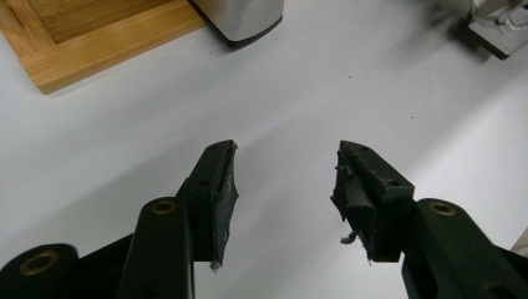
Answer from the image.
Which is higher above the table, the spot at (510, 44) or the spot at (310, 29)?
the spot at (510, 44)

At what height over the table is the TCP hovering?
6.2 cm

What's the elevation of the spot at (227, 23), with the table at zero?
2.6 cm

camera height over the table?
16.8 cm

